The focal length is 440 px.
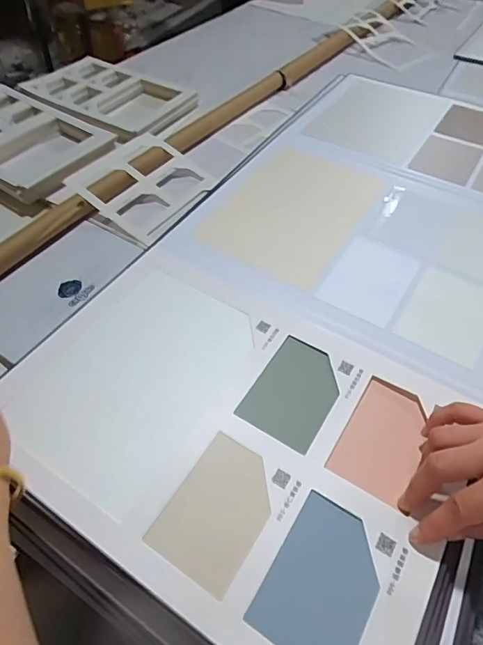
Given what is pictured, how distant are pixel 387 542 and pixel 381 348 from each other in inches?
6.85

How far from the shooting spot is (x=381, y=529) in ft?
1.06

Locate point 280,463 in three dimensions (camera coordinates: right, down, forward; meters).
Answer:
(0.031, 0.113, 0.351)

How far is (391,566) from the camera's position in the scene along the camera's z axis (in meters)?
0.31

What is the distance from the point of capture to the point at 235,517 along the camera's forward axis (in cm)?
32.9

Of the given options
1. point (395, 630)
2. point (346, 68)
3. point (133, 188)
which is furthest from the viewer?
point (346, 68)

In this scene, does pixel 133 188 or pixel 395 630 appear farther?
pixel 133 188

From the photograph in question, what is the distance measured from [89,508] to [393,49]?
178.1 cm

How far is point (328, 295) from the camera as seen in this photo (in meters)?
0.46

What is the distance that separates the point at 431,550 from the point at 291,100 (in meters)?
1.24

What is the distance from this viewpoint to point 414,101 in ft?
2.40

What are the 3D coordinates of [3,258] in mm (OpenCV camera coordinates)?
(-433, -117, 793)

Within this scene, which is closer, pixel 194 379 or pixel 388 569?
pixel 388 569

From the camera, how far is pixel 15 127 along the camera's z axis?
103.9 centimetres

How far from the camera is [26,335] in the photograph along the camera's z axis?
70.6 cm

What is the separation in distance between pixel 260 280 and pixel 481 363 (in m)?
0.23

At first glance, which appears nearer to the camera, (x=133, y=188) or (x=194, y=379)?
(x=194, y=379)

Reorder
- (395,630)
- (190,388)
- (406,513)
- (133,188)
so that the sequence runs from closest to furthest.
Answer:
1. (395,630)
2. (406,513)
3. (190,388)
4. (133,188)

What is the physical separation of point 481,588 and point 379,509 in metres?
0.12

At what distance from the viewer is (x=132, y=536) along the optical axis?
1.039 feet

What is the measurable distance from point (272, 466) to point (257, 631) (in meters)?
0.11

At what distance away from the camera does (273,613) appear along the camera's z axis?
29.2 cm

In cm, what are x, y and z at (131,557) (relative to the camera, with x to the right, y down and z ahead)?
(-7.8, 16.6, 30.8)
